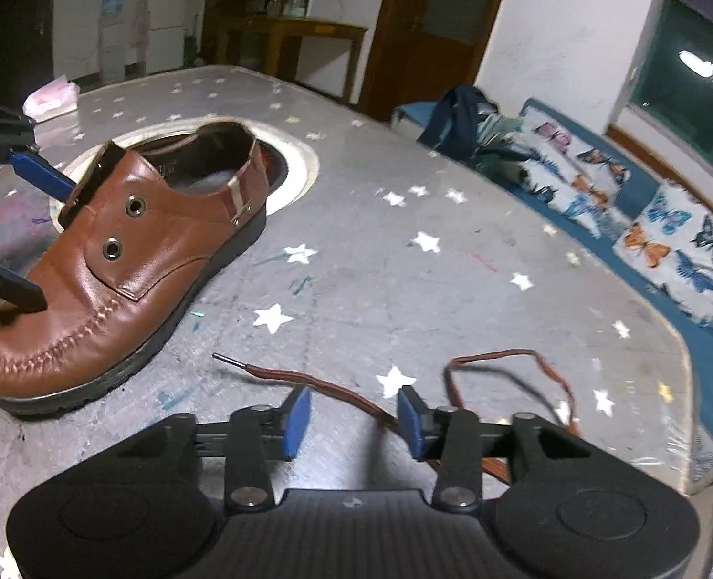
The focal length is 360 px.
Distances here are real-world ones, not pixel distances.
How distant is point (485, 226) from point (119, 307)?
0.341m

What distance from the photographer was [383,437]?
0.173m

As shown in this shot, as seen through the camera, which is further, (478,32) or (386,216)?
(478,32)

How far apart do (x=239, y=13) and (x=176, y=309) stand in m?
4.658

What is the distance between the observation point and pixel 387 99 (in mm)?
2384

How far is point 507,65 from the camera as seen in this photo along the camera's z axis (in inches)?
60.26

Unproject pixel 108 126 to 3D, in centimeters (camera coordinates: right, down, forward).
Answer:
(-37.9, -25.7, 40.4)

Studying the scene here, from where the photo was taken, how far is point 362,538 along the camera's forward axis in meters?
0.042

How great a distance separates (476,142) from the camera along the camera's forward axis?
3.563 feet

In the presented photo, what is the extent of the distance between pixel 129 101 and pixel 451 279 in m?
0.645

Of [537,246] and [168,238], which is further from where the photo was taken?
[537,246]

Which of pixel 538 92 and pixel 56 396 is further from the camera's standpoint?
pixel 538 92

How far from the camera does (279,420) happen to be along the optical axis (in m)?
0.097

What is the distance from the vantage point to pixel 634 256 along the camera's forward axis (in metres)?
1.133

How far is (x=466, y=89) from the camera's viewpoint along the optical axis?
3.487 ft

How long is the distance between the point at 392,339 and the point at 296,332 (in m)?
0.060

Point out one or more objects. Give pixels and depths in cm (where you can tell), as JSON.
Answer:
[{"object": "lace", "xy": [314, 384]}, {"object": "door", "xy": [429, 29], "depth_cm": 193.8}]

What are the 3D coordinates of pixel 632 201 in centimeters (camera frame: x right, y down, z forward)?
(124.1, -41.7, 120.1)
